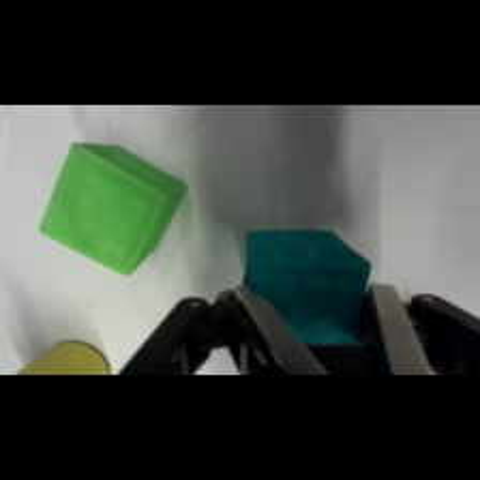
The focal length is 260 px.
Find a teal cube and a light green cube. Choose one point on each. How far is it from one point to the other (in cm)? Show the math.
Teal cube: at (313, 281), depth ≈ 11.2 cm
Light green cube: at (108, 206), depth ≈ 14.0 cm
Offset in the image plane ≈ 11.0 cm
Depth offset = 14.0 - 11.2 = 2.8 cm
Straight-line distance = √(offset in the image plane² + depth offset²) = √(11.0² + 2.8²) = 11.4 cm
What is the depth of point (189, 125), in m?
0.175
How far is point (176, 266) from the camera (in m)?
0.205
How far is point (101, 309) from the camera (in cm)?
21.8
